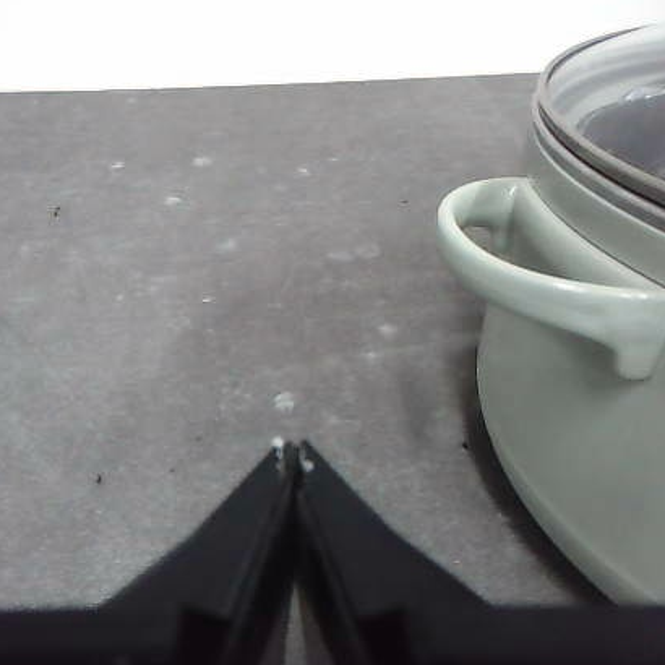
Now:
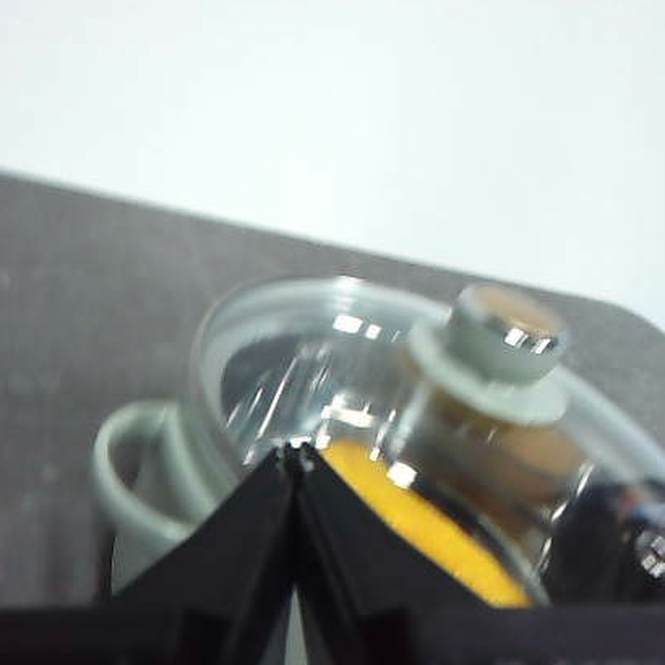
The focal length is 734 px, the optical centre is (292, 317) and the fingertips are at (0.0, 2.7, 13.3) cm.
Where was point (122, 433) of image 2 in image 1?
[469, 208]
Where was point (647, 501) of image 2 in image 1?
out of view
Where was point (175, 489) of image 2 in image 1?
[554, 253]
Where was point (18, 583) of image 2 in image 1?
[378, 429]
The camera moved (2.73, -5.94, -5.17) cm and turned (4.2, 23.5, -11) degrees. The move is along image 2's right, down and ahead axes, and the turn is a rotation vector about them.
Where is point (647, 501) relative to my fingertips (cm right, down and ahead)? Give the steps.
In image 1: out of view, so can't triangulate
Depth ≈ 33.3 cm
Right of the camera = (x - centre x) · depth / focal length = (647 - 292) · 33.3 / 734 = 16.1 cm
Down from the camera = (y - centre y) · depth / focal length = (501 - 317) · 33.3 / 734 = 8.3 cm
Offset = (right, down, depth) - fingertips = (16.1, 8.3, 33.3) - (0.0, 2.7, 13.3) = (16.1, 5.6, 20.0) cm
Between the fingers? no
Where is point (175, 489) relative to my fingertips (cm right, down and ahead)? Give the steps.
In image 1: (554, 253)
Lens distortion: small
With the camera's turn undone = (554, 253) rotated by (-4.2, -23.5, 11) degrees = (246, 330)
Disparity in y = 330 - 489 = -159 px
Pixels from centre = 330 - 317 = 13 px
Depth = (focal length · move down - pixels from centre · move ahead) / disparity = (734 · (-5.94) - 13 · (-5.17)) / (-159) = (-4359.96 - (-67.21)) / (-159) = -4292.75 / (-159) = 27.0 cm
Right of the camera = (x - centre x) · depth / focal length = (175 - 292) · 27.0 / 734 = -4.3 cm
Down from the camera = (y - centre y) · depth / focal length = (489 - 317) · 27.0 / 734 = 6.3 cm
Offset = (right, down, depth) - fingertips = (-4.3, 6.3, 27.0) - (0.0, 2.7, 13.3) = (-4.3, 3.6, 13.7) cm
Between the fingers? no
